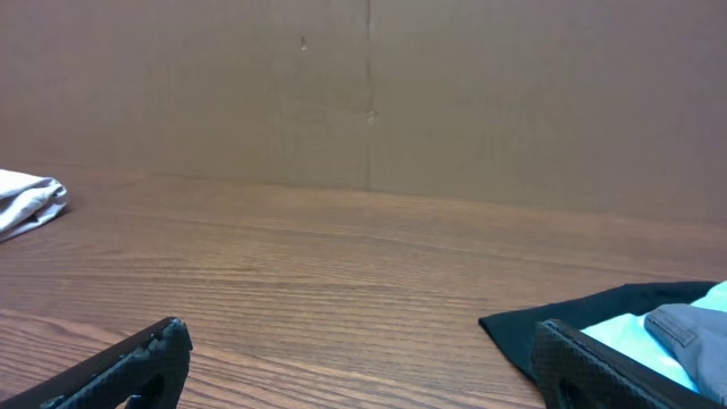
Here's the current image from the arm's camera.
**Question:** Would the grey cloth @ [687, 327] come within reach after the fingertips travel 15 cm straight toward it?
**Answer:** No.

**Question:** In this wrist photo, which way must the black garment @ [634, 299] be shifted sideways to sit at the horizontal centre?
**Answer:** Left.

